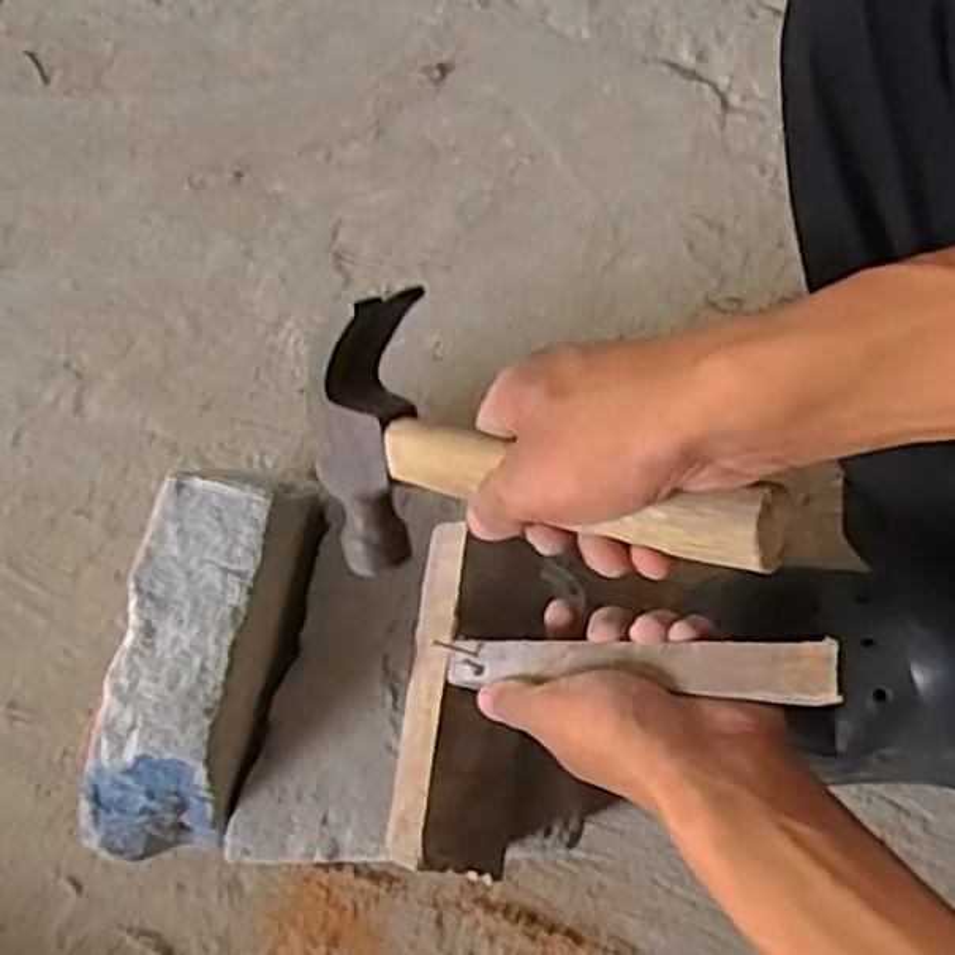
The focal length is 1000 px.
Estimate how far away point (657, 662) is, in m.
0.408
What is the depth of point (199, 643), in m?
0.481
